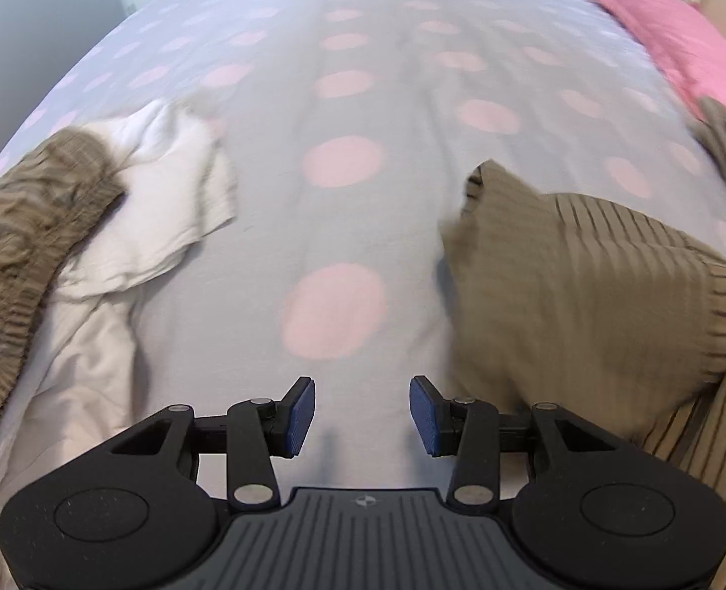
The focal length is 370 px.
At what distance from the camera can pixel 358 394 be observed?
23.7cm

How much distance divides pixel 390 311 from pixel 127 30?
3.456 feet

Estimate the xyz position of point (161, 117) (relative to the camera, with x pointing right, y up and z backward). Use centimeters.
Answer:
(-20.6, 18.1, -30.8)

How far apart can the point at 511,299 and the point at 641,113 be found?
1.803 feet

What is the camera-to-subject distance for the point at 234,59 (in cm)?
46.8

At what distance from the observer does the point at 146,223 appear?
10.62 inches

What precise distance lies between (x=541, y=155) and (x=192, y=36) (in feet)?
2.204

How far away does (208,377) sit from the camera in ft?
0.796

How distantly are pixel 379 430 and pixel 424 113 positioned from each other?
0.335m

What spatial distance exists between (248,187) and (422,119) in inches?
7.98

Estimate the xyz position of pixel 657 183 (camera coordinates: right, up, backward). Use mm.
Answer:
(373, 143, -347)

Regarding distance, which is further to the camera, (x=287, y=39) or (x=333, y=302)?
(x=287, y=39)

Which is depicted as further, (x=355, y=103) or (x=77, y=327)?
(x=355, y=103)

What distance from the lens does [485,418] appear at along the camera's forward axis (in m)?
0.088

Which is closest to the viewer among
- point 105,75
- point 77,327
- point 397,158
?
point 77,327

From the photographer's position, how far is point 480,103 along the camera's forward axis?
397mm

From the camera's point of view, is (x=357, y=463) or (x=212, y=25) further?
(x=212, y=25)

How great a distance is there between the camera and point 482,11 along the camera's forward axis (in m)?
0.587

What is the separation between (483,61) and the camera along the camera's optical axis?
45.9 cm

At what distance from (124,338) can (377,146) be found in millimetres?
286

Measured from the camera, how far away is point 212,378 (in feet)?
0.794

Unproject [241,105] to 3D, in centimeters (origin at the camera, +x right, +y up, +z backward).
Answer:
(-14.9, 23.2, -39.7)

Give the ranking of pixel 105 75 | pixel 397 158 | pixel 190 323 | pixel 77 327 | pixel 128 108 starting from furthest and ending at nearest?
pixel 105 75 > pixel 128 108 > pixel 397 158 > pixel 190 323 > pixel 77 327
